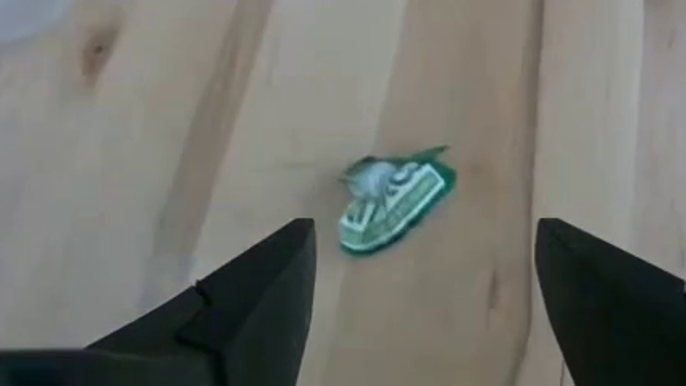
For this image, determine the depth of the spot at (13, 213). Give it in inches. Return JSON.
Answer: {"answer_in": 6.2}
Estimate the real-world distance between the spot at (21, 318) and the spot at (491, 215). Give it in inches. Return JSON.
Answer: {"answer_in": 5.3}
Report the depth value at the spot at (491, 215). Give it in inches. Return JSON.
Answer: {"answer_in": 6.4}
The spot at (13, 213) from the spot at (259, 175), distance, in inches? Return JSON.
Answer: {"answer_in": 2.7}
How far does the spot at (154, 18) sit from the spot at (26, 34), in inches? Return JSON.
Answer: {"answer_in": 1.5}
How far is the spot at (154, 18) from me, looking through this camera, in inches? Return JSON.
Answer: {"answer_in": 6.8}
